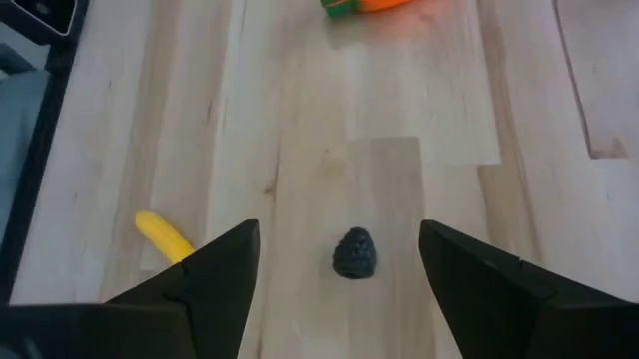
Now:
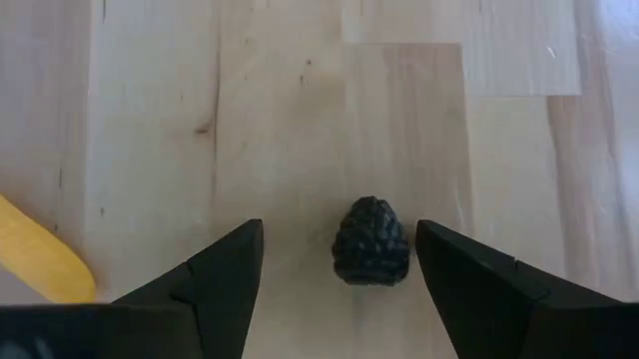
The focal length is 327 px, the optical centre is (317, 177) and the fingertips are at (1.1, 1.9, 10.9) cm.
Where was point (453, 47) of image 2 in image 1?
[414, 139]
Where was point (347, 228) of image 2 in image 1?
[341, 243]
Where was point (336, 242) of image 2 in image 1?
[334, 251]
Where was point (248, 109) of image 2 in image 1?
[293, 179]
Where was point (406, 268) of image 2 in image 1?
[374, 268]
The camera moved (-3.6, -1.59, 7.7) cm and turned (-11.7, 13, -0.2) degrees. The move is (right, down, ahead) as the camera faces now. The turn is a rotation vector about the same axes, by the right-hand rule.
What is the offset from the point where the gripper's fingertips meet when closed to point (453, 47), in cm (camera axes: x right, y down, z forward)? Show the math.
Match in image 1: (414, 139)
Lens distortion: small
With the camera's turn undone = (414, 139) rotated by (11.7, -13, 0.2) degrees = (340, 72)
Disparity in x = 340 − 453 = -113 px
Pixels from centre = 340 − 317 = 23 px
Depth = (focal length × move right − pixels from centre × move ahead) / disparity = (327 × (-3.6) − 23 × 7.7) / (-113) = (-1177.2 − 177.1) / (-113) = -1354.3 / (-113) = 12.0 cm
Right of the camera = (x − centre x) × depth / focal length = (453 − 317) × 12.0 / 327 = 5.0 cm
Down from the camera = (y − centre y) × depth / focal length = (47 − 177) × 12.0 / 327 = -4.8 cm
Offset = (right, down, depth) − fingertips = (5.0, -4.8, 12.0) − (1.1, 1.9, 10.9) = (3.9, -6.7, 1.1) cm
Would closing now pinch that exact spot? no
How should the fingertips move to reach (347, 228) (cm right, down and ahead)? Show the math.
Match in image 1: (341, 243)
Lens distortion: small
With the camera's turn undone = (341, 243) rotated by (11.7, -13, 0.2) degrees = (266, 175)
Disparity in x = 266 − 347 = -81 px
Pixels from centre = 266 − 317 = -51 px
Depth = (focal length × move right − pixels from centre × move ahead) / disparity = (327 × (-3.6) − (-51) × 7.7) / (-81) = (-1177.2 − (-392.7)) / (-81) = -784.5 / (-81) = 9.7 cm
Right of the camera = (x − centre x) × depth / focal length = (347 − 317) × 9.7 / 327 = 0.9 cm
Down from the camera = (y − centre y) × depth / focal length = (228 − 177) × 9.7 / 327 = 1.5 cm
Offset = (right, down, depth) − fingertips = (0.9, 1.5, 9.7) − (1.1, 1.9, 10.9) = (-0.2, -0.4, -1.2) cm
Would closing now pinch that exact spot? yes
